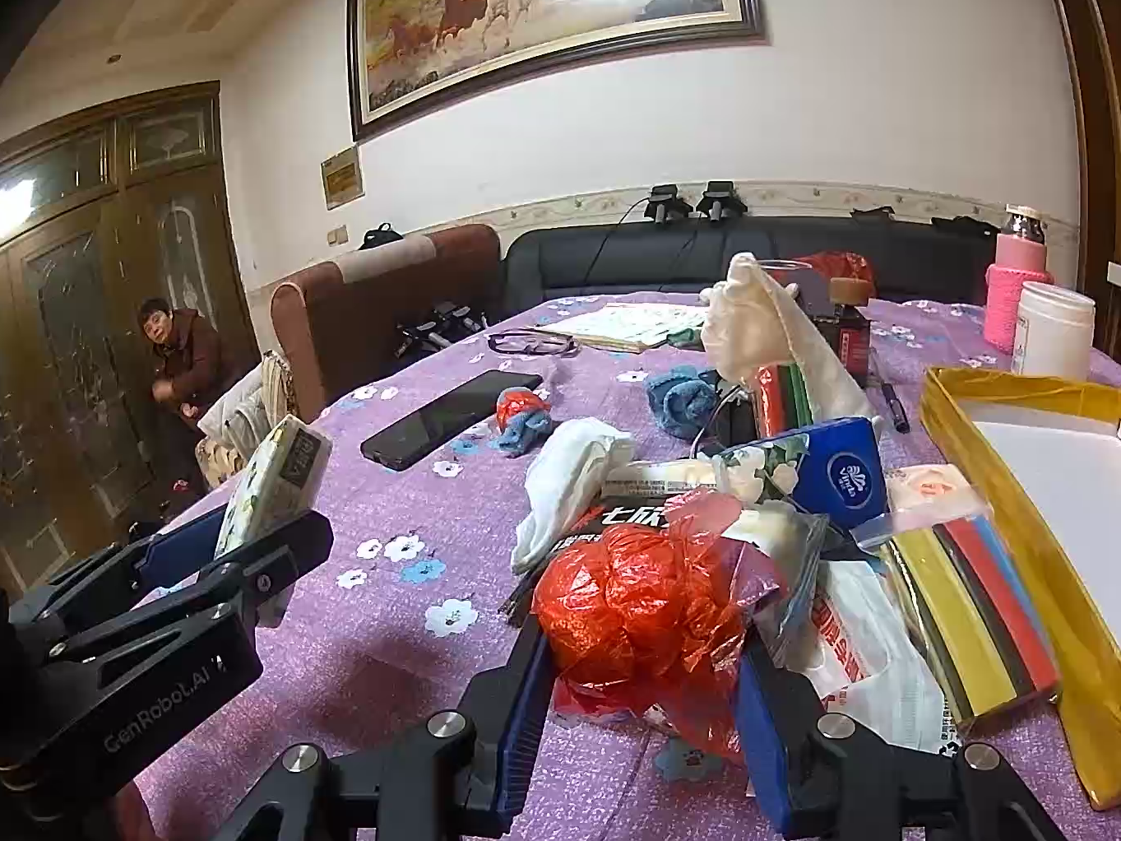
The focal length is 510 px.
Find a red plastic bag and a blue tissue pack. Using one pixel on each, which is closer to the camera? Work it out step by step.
Red plastic bag: pixel (640, 612), depth: about 10.2 cm
Blue tissue pack: pixel (827, 464), depth: about 20.6 cm
Comparison: 10.2 < 20.6
Answer: red plastic bag
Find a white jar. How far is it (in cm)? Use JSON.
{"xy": [1055, 334], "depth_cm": 31.8}
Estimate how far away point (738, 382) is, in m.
0.252
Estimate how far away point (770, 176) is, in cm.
145.3
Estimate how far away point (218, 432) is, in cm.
128.3
